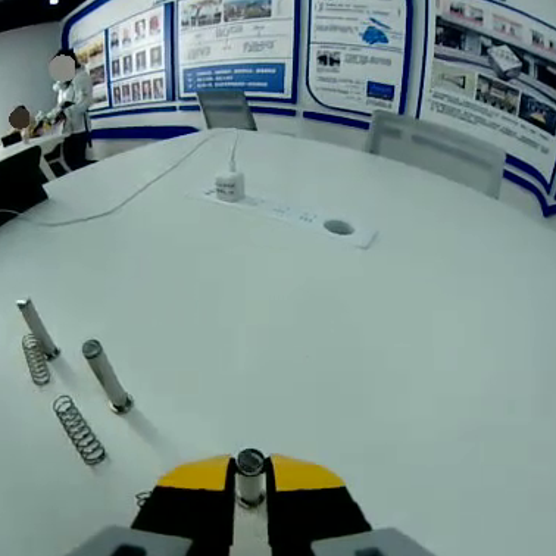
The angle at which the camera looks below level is 35°.
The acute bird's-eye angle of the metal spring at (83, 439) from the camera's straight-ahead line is 54°.
